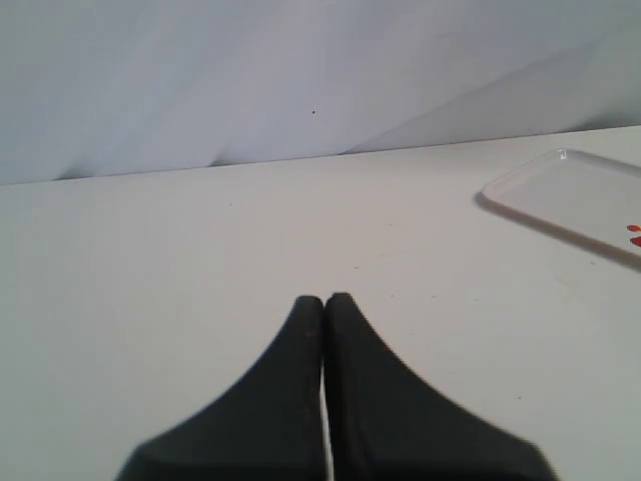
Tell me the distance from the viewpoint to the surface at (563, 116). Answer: Approximately 0.679m.
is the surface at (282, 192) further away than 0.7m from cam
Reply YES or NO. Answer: NO.
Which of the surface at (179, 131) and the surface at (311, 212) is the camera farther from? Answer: The surface at (179, 131).
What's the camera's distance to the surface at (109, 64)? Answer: Approximately 0.570m.
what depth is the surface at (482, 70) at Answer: Approximately 0.627m.
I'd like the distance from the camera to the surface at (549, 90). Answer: Approximately 0.654m.
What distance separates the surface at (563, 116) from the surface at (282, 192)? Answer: Approximately 0.402m.
